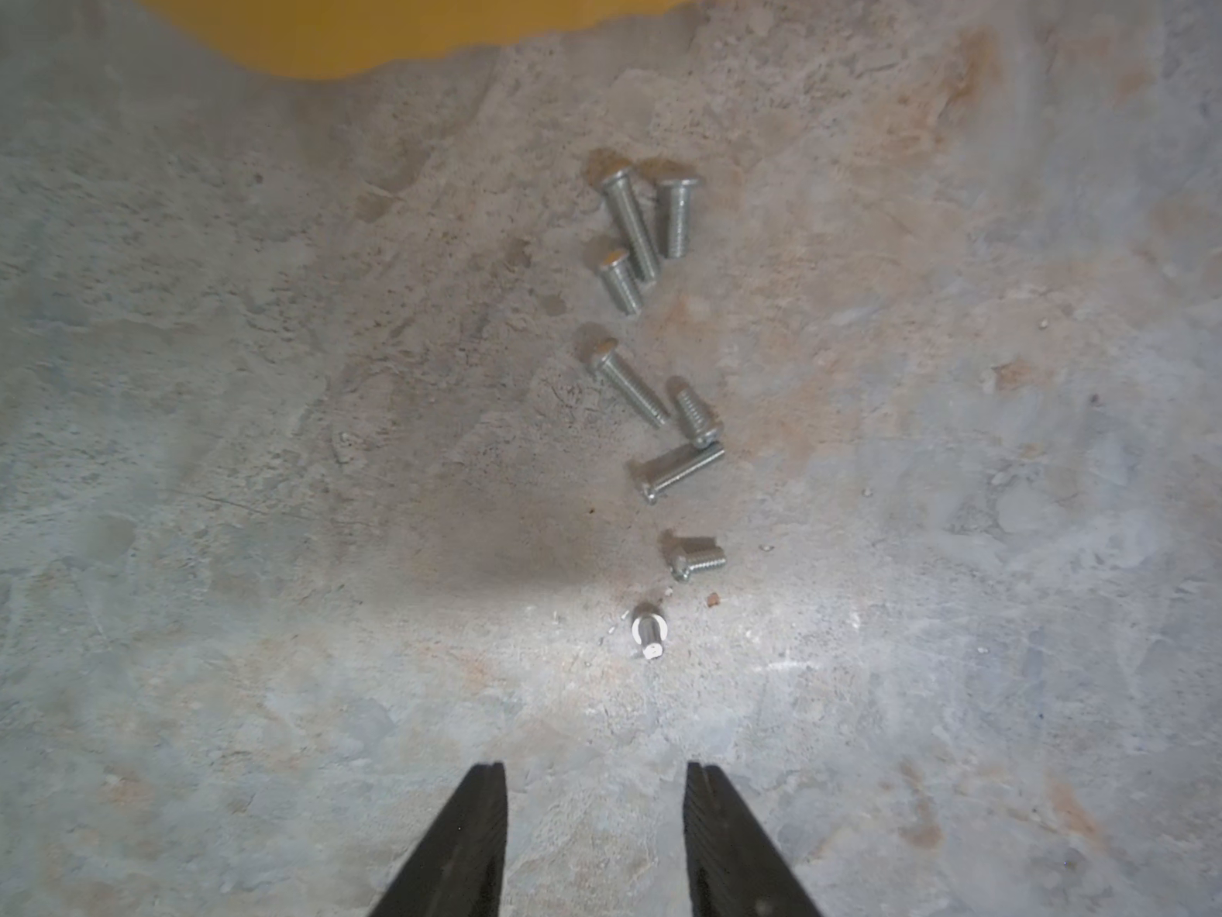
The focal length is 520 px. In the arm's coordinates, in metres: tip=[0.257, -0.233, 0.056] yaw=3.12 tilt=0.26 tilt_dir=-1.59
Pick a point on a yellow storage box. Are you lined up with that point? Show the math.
Yellow storage box: at (357, 32)
Where the gripper would land: (604, 649)
Gap right in the picture ≈ -0.050 m
Gap up in the picture ≈ 0.132 m
Picture right, in the arm's axes = (cos(yaw), sin(yaw)) = (cos(3.12), sin(3.12)) = (-1.000, 0.022)
Picture up, in the arm's axes = (-sin(yaw), cos(yaw)) = (-0.022, -1.000)
Move = gap right × picture right + gap up × picture up = -0.050 × (-1.000, 0.022) + 0.132 × (-0.022, -1.000) = (0.047, -0.133) m
New position = tip + move = (0.257, -0.233) + (0.047, -0.133) = (0.304, -0.366) m
Length of the move = √(0.047² + (-0.133)²) = 0.141 m
Lined up (within 0.02 m)? 0.141 ≥ 0.02, so no
